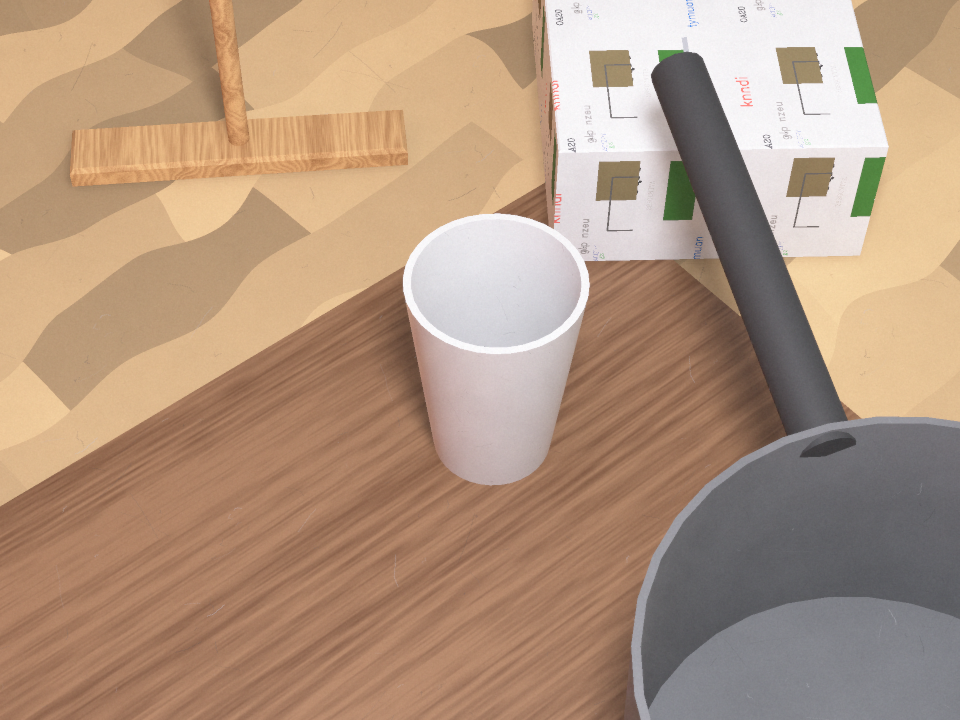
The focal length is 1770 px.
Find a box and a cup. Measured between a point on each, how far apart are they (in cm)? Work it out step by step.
Box: pixel (766, 95), depth: about 78.3 cm
Cup: pixel (494, 307), depth: about 72.9 cm
Gap in the image plane: about 15.4 cm
Depth gap = 78.3 - 72.9 = 5.4 cm
Distance = sqrt(gap in the image plane^2 + depth gap^2) = sqrt(15.4^2 + 5.4^2) = 16.3 cm
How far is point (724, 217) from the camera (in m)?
0.657
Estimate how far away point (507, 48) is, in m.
0.909
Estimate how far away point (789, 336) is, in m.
0.632
